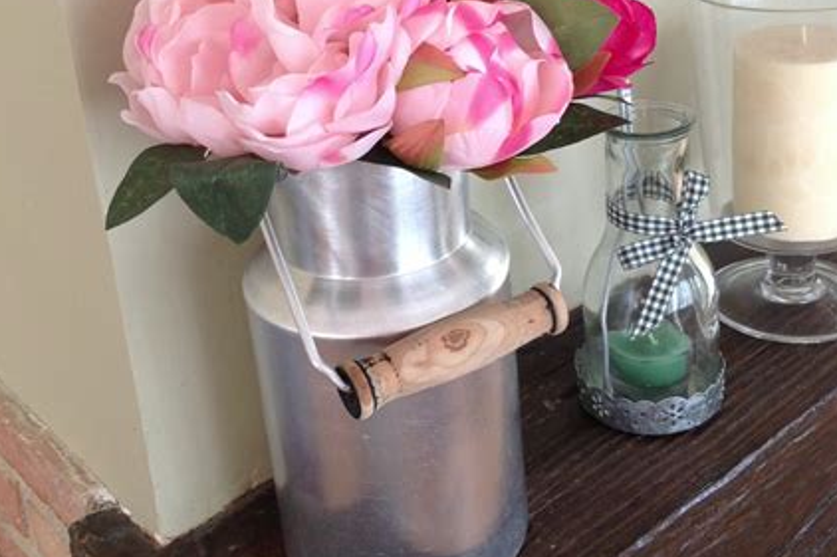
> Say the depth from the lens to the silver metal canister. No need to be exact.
The camera sees the silver metal canister at a depth of 0.80 m.
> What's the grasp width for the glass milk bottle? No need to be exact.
In reality, the glass milk bottle is 0.07 m wide.
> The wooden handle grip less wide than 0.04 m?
Yes.
